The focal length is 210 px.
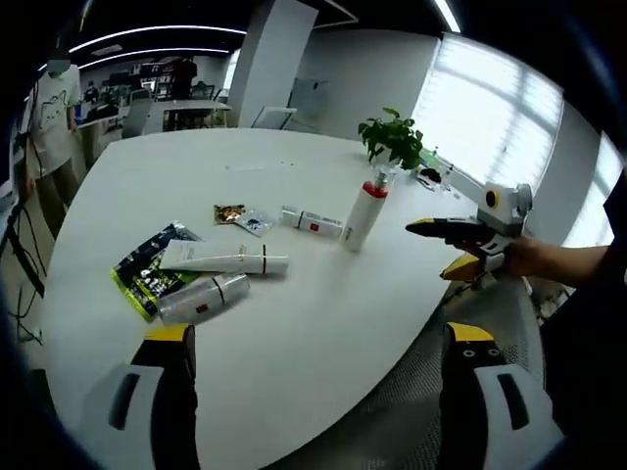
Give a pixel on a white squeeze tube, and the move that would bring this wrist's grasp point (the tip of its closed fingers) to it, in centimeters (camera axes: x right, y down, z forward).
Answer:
[227,260], offset (-12.1, -1.4, 13.8)

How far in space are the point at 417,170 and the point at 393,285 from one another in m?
1.065

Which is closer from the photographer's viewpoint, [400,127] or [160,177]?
[160,177]

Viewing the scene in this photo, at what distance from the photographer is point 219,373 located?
16.3 cm

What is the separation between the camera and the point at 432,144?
2073 mm

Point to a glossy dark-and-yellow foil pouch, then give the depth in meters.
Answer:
(147, 270), 0.215 meters

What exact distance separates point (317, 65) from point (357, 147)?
2712 millimetres

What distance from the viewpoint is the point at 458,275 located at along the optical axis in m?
0.188

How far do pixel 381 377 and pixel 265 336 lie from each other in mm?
154

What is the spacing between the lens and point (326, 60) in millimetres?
2590

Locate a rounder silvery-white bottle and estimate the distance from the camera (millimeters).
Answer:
(204,298), 202 millimeters

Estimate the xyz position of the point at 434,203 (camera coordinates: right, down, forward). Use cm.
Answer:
(56.3, -15.2, 88.5)

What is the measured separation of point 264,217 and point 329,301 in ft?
0.690

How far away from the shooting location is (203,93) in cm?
267.7

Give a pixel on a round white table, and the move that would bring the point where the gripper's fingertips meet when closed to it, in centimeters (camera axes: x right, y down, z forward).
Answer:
[323,323], offset (1.0, 6.6, 13.0)

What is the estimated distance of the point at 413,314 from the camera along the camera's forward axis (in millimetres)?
303

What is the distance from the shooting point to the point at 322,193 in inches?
22.40

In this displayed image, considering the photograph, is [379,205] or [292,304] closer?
[292,304]

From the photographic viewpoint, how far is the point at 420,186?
1.052m

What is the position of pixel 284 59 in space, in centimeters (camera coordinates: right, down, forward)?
(-47.6, -247.2, 211.2)

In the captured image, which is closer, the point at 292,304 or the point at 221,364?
the point at 221,364
